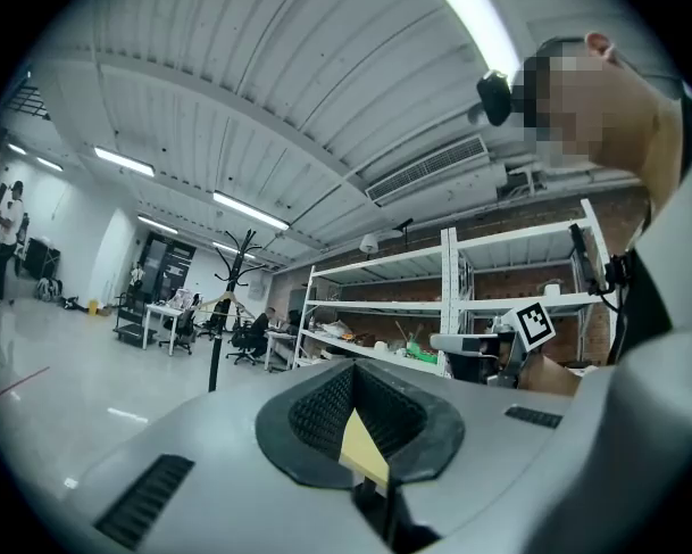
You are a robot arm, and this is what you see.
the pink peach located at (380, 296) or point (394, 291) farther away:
not in view
